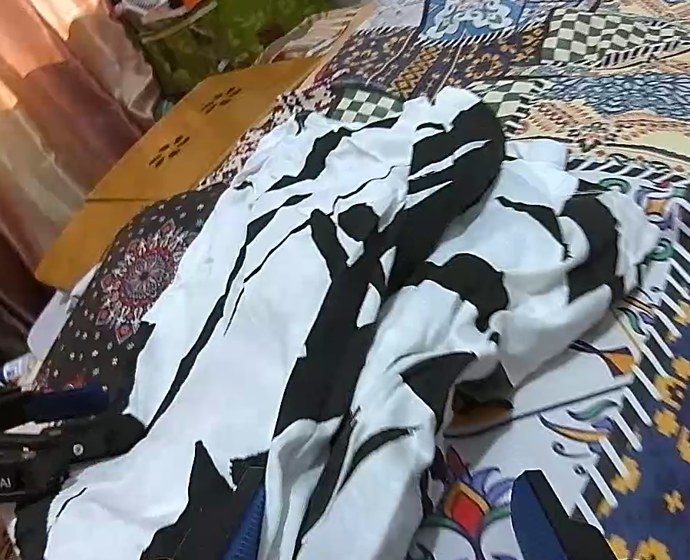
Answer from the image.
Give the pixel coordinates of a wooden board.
(160,178)
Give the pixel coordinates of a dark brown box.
I can't spot any dark brown box.
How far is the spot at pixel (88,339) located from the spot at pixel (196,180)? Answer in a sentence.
Taking depth into account, the spot at pixel (88,339) and the spot at pixel (196,180) are 30.7 cm apart.
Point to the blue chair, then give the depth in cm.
I can't spot any blue chair.
